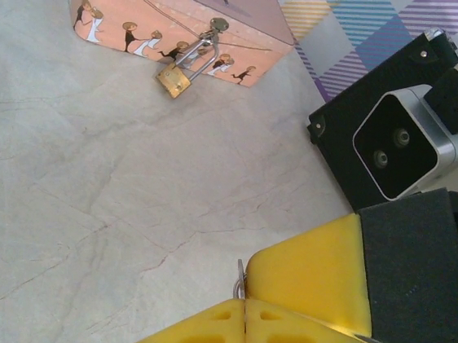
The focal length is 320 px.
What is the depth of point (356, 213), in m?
0.095
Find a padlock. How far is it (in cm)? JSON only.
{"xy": [172, 77], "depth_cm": 33.8}
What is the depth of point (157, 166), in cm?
30.3
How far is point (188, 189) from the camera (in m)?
0.316
